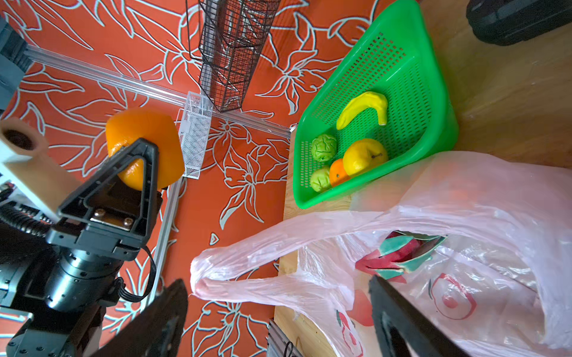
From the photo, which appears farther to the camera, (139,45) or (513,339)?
(139,45)

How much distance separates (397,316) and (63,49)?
103.2cm

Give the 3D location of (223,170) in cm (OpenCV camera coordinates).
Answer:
(-25.7, -3.1, 81.4)

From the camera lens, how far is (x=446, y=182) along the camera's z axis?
18.9 centimetres

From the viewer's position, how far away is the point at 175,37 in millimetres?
539

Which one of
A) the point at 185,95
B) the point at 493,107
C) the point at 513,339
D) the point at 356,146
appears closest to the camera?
the point at 513,339

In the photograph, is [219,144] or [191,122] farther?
[219,144]

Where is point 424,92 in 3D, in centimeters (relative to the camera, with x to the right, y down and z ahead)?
(23.4, -13.8, 34.5)

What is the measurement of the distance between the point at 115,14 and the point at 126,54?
142 mm

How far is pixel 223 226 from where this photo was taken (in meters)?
0.770

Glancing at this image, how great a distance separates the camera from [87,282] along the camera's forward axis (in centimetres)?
20.3

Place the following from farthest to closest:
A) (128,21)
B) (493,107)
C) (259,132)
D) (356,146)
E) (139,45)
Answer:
(259,132) > (139,45) > (128,21) > (356,146) > (493,107)

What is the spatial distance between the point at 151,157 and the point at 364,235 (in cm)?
23.7

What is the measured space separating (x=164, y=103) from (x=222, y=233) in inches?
20.99

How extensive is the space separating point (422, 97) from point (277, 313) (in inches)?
28.64

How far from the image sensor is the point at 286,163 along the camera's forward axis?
0.939 metres

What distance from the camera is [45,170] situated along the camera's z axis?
175mm

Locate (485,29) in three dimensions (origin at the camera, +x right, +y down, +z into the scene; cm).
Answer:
(22.9, -16.1, 23.4)

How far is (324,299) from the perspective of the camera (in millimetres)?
256

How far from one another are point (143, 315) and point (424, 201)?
203 millimetres

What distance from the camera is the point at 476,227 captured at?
16.5 cm

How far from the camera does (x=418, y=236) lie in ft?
0.909

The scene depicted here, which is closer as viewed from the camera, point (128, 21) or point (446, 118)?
point (446, 118)
